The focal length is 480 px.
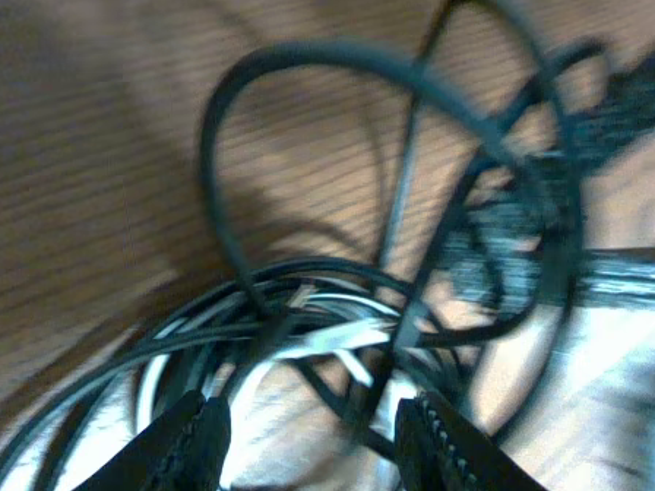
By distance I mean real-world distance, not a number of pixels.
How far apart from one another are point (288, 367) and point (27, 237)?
0.087 m

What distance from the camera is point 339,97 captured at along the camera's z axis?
0.572 ft

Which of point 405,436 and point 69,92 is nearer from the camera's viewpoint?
point 405,436

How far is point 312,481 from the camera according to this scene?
0.528ft

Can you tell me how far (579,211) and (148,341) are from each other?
0.111 metres

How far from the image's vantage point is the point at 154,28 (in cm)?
14.0

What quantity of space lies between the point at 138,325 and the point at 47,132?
5.8 cm

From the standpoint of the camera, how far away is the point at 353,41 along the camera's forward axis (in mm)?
179

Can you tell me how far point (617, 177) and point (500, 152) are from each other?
8.73 inches

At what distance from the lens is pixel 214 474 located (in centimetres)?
9.8

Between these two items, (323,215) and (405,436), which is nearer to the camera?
(405,436)

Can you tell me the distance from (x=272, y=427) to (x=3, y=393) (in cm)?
7.8

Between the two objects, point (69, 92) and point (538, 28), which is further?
point (538, 28)

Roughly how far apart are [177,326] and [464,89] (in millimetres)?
157

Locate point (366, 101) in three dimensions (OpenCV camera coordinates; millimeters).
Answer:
(14, -54, 181)

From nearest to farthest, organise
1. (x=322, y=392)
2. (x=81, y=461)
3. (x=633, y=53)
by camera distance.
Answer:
1. (x=81, y=461)
2. (x=322, y=392)
3. (x=633, y=53)

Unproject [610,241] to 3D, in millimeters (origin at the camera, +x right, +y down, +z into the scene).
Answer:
(156, -2, 265)

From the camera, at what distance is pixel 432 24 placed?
0.660 ft

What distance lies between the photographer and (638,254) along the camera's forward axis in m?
0.106

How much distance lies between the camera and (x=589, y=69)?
10.31 inches

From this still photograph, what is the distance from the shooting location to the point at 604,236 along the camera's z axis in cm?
26.3

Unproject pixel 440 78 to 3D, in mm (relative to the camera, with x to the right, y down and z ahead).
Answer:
(48, -71, 202)

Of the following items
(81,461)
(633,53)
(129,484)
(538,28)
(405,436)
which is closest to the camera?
(129,484)
